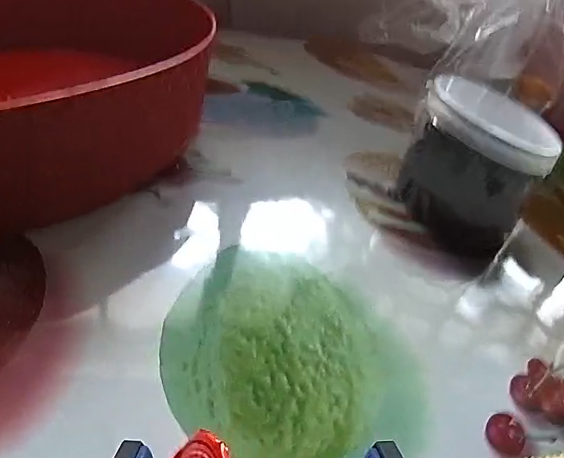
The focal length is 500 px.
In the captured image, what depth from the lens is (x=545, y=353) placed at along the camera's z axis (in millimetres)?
187

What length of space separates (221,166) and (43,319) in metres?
0.115

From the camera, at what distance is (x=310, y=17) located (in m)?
0.419

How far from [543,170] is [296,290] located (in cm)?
13.3

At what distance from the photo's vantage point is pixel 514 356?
181mm

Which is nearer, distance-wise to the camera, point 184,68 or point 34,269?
point 34,269

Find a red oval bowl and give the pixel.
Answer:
[7, 101]

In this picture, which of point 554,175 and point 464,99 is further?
point 554,175

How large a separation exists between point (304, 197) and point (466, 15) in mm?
162

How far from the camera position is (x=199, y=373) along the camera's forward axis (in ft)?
0.472

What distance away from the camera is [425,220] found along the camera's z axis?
0.768 ft

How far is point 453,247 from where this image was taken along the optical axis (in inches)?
8.90

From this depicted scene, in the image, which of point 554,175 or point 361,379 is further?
point 554,175

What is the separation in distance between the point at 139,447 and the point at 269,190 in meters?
0.140

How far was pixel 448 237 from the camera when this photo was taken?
0.757 feet

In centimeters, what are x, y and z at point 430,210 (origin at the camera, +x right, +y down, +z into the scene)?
(7.1, -1.1, 23.1)

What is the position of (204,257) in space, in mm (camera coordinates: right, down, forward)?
(-29, 10, 183)

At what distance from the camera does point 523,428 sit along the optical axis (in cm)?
15.5
